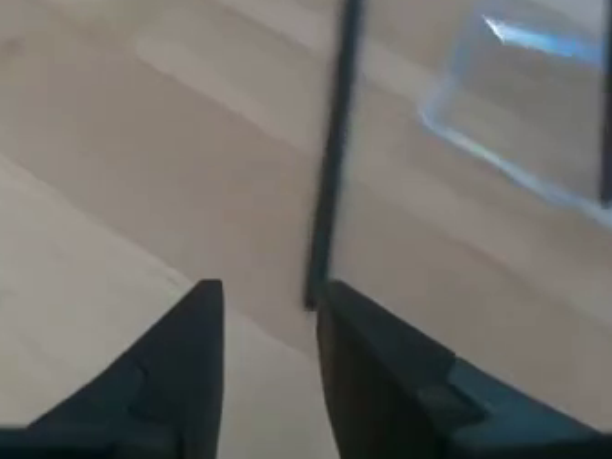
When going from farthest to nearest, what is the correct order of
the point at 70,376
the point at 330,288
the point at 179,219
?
the point at 179,219, the point at 70,376, the point at 330,288

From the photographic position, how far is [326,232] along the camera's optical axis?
157mm

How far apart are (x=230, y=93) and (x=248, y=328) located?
0.070 m

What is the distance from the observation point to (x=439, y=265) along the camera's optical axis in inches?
6.20

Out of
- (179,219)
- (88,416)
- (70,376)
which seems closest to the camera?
(88,416)

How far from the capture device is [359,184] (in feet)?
0.539

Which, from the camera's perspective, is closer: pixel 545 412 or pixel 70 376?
pixel 545 412

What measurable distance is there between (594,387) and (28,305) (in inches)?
5.34

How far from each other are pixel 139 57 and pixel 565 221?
127 mm

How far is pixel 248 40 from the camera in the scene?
18.1 centimetres

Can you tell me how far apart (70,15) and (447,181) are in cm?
12.4

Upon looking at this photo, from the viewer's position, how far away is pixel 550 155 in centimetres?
17.5

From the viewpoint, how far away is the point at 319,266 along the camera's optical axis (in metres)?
0.153

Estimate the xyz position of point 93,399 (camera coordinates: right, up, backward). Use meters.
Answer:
(-0.023, -0.018, -0.062)

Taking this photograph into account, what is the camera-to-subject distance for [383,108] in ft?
0.577

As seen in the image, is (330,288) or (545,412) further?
(330,288)

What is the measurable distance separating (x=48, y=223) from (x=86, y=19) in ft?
0.231

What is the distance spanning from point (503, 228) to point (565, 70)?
59mm

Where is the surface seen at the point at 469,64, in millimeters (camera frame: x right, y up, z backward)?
(48, 49, -186)

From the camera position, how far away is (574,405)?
0.147 m

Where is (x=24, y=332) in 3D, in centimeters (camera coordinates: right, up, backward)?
(-6.8, -2.5, -13.5)

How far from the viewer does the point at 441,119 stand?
176mm
